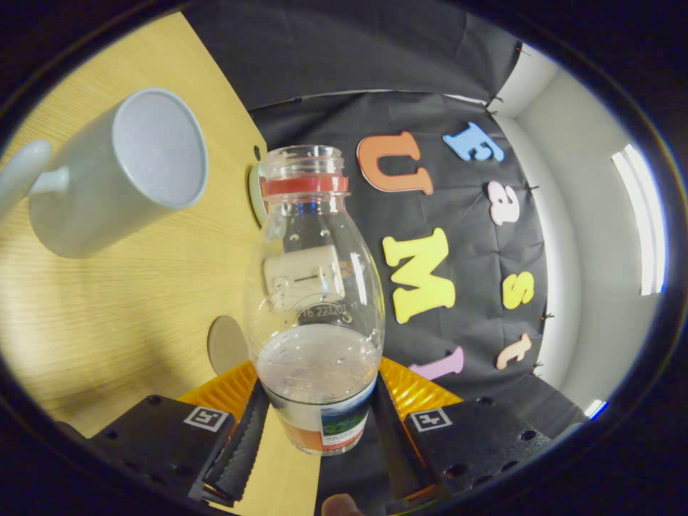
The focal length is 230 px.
Question: I'd like the distance from the camera to the small round light-coloured disc @ (227, 344). Use cm.
Answer: 24.3 cm

Question: The light wood-grain table @ (141, 287) to the small round light-coloured disc @ (227, 344), how far (cm)?
Answer: 13.9 cm

Question: Estimate how far the surface at (183, 272) lies from the surface at (366, 397) in the physical scene. Use cm.
Answer: 22.9 cm

Question: Is the gap between the camera and the light wood-grain table @ (141, 287) smaller than 7.2 cm? True or false?
Answer: False

